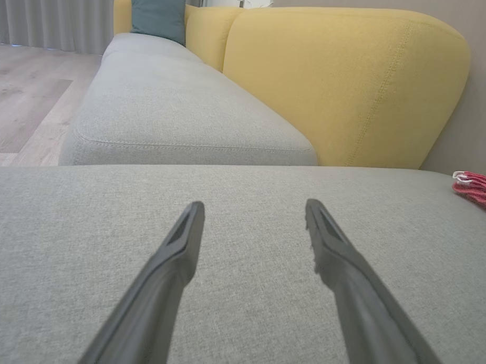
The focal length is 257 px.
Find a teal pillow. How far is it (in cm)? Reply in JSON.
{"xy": [156, 12], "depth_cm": 218.9}
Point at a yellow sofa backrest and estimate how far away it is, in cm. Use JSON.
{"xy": [337, 85], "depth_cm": 65.7}
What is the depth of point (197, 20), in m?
1.975
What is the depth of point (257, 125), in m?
0.625
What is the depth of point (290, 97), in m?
0.839
